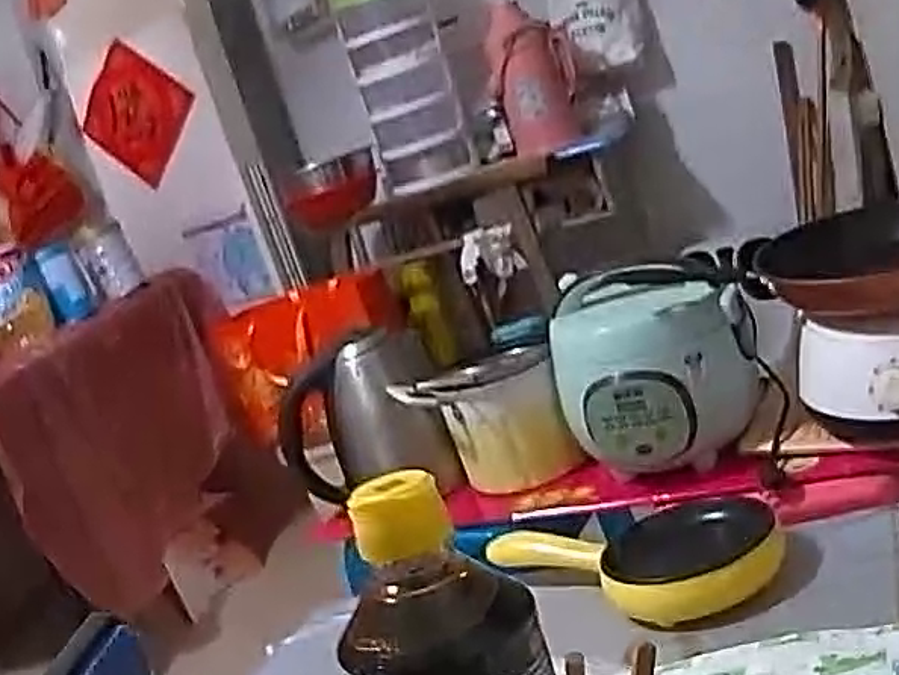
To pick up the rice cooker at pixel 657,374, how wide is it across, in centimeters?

roughly 21.3 centimeters

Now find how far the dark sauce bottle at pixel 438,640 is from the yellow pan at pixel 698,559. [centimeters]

roughly 43.9 centimeters

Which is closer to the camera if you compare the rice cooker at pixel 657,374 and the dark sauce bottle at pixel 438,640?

the dark sauce bottle

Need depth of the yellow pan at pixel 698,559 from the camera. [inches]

roughly 27.8 inches

